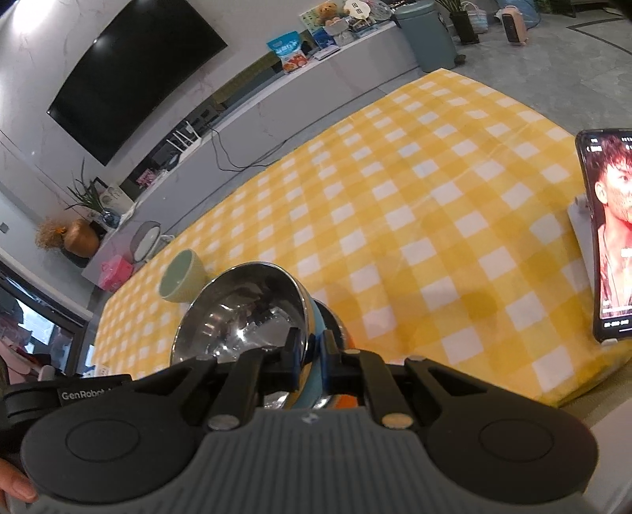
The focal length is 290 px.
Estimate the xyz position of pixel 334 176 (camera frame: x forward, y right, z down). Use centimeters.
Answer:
(45.5, 3.5, -14.3)

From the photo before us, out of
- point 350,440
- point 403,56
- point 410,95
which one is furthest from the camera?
point 403,56

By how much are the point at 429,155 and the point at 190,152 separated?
5.619 feet

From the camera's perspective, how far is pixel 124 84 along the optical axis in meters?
1.317

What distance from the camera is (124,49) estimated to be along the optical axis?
3.753 feet

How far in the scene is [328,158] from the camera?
0.496 m

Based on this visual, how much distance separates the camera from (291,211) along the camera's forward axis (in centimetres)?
46.7

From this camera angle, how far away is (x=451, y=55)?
3.831 feet

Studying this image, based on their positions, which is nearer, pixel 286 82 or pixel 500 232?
pixel 500 232

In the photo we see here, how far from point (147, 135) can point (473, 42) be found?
7.496 ft

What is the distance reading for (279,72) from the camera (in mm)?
1605

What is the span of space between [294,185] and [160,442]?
497 mm

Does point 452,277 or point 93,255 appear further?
point 93,255

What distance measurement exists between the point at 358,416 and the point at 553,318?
0.749 ft

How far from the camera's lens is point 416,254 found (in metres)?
0.299

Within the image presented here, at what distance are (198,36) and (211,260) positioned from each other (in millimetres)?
1561

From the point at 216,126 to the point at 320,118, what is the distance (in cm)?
66.1

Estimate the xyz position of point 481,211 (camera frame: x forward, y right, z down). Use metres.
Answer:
(0.278, 0.182, -0.059)

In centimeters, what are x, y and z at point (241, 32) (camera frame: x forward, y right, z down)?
(133.9, -43.0, -141.3)

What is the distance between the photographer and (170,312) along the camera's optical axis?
520mm

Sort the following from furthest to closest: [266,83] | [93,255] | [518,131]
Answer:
[93,255], [266,83], [518,131]

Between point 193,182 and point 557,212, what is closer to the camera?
point 557,212

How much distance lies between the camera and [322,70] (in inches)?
55.13
